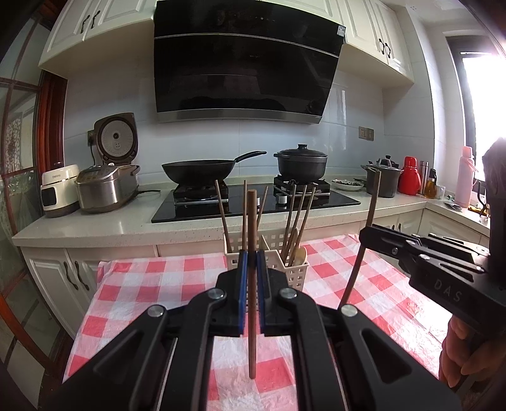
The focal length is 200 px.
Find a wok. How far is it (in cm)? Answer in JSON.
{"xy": [195, 171], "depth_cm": 65.5}
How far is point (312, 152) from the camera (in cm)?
79.4
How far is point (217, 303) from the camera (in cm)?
7.0
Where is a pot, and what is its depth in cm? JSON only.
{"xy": [301, 164], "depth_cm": 77.9}
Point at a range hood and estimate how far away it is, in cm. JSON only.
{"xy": [229, 59], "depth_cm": 68.3}
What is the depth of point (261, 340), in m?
0.283
